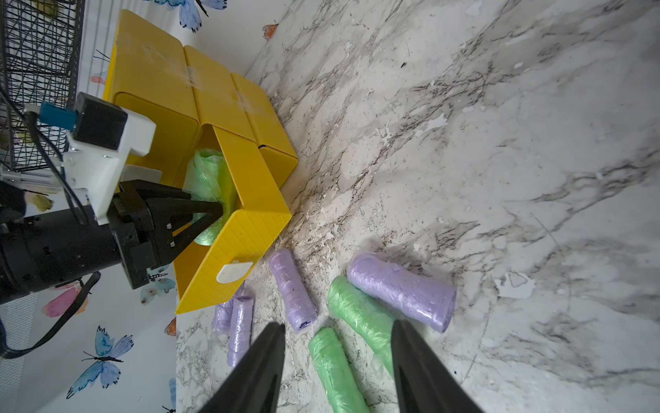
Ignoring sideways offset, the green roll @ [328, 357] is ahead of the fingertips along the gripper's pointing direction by 4 inches.
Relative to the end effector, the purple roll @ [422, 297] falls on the right.
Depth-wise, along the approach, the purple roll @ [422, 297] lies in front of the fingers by 3 inches.
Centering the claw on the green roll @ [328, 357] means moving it 0 inches left and 7 inches down.
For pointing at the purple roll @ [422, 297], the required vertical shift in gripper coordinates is down.
